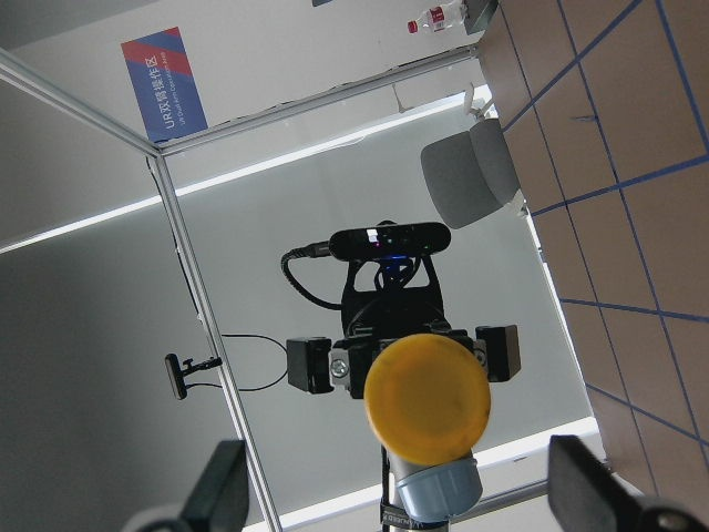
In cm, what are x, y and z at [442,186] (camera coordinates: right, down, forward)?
(36.2, -33.5, 217.6)

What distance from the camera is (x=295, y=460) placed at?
239.9 centimetres

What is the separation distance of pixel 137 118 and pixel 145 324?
101.3cm

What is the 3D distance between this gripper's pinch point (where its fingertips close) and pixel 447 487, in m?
0.316

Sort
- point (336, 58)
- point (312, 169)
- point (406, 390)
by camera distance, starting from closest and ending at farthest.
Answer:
point (406, 390)
point (312, 169)
point (336, 58)

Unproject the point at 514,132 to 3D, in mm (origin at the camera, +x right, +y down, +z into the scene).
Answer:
(404, -342, 1320)

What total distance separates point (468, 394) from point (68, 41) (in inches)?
118.53

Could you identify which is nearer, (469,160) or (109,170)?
(469,160)

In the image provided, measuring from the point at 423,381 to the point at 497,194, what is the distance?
205.8 centimetres

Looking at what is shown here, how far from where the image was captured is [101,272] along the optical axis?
8.034 feet

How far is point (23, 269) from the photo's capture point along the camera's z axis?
245.8 cm

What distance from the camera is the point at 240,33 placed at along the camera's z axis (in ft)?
8.295

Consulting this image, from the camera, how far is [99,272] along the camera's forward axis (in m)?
2.449

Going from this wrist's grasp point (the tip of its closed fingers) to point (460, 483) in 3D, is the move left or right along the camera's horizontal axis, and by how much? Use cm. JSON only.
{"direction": "right", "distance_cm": 7.7}

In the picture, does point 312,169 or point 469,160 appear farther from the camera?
point 312,169

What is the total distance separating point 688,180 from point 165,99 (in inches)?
94.78

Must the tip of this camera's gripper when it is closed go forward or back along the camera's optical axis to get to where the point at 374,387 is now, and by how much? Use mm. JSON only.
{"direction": "forward", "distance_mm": 19}

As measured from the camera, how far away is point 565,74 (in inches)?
38.62

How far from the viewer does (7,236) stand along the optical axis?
2451 millimetres

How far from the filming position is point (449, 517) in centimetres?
44.3

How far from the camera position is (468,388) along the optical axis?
0.582 feet

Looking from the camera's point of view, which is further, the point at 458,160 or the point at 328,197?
the point at 328,197

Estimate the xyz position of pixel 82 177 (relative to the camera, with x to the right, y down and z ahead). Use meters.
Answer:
(-1.298, -0.418, 2.436)

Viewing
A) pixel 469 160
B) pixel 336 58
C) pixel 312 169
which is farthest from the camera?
pixel 336 58

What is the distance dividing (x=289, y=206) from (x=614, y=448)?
63.05 inches

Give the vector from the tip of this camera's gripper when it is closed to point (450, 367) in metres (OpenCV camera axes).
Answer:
(0.021, -0.022, 0.019)

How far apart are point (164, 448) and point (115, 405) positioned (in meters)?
0.313
